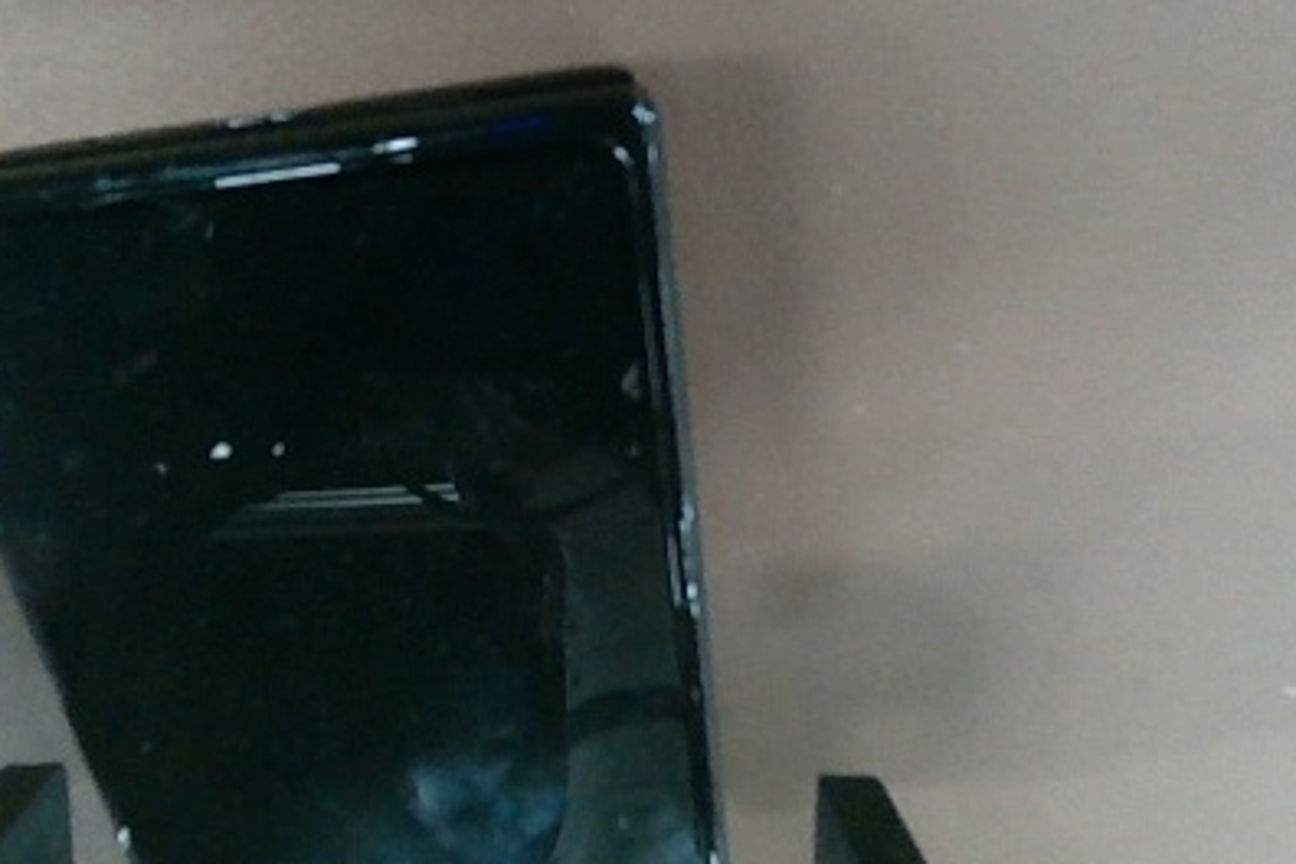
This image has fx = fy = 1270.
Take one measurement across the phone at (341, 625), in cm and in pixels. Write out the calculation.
Real size ≈ 7.0 cm
Endpoints: (45, 654), (697, 592)
Size in pixels = √((697 − 45)² + (654 − 592)²) = 655 px
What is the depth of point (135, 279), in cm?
11.5
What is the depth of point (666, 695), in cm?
14.0
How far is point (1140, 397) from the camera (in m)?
0.137
